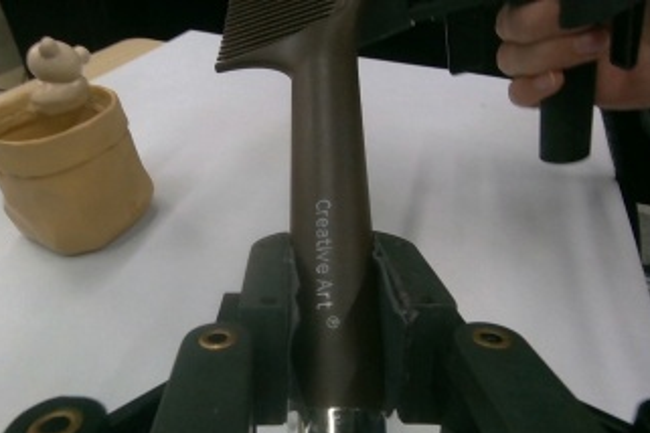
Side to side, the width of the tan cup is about 7.2 cm.
